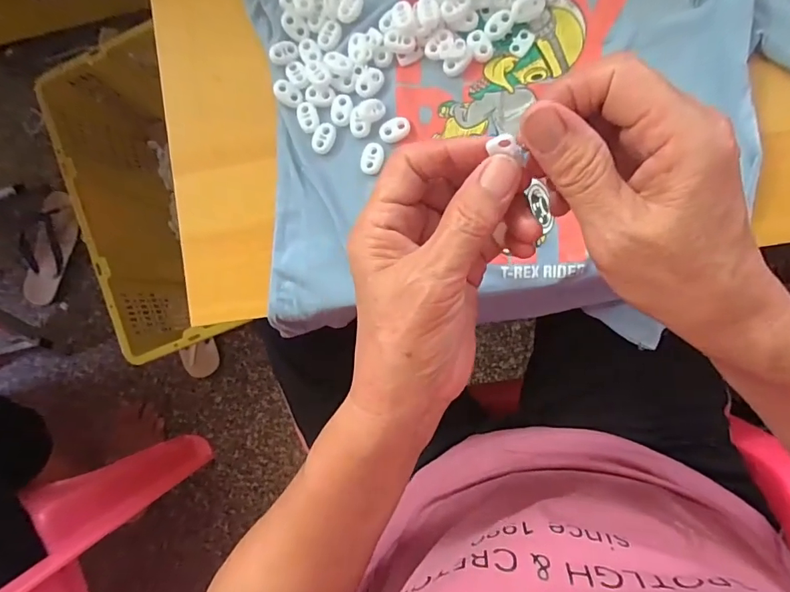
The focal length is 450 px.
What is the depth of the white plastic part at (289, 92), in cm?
33.3
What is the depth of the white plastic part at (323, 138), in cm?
33.4
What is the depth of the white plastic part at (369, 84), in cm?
32.8
